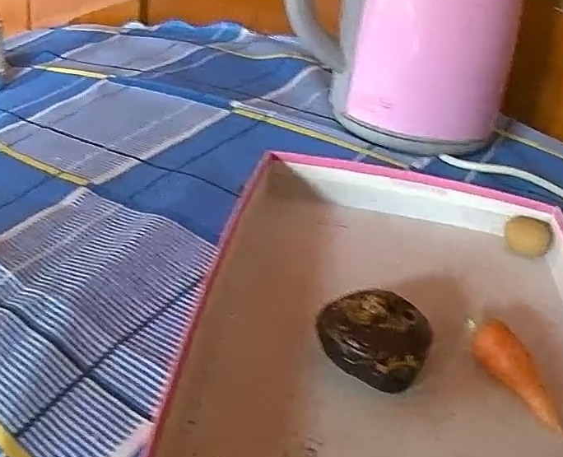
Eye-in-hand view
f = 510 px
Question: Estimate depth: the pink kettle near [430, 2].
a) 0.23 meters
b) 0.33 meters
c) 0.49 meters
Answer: b

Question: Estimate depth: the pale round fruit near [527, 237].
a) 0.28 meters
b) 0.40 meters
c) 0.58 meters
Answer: a

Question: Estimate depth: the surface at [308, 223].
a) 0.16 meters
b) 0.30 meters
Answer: b

